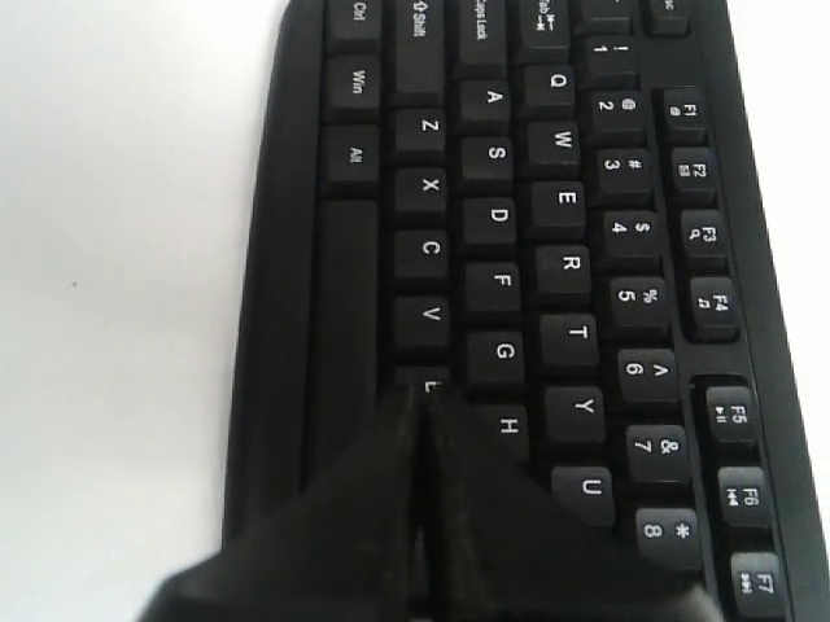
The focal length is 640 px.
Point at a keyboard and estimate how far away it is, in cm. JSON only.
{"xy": [509, 210], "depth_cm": 17.5}
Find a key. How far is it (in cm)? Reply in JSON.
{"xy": [667, 530], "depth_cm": 14.9}
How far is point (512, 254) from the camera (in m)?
0.174
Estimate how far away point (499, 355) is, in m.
0.163
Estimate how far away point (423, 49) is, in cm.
19.0
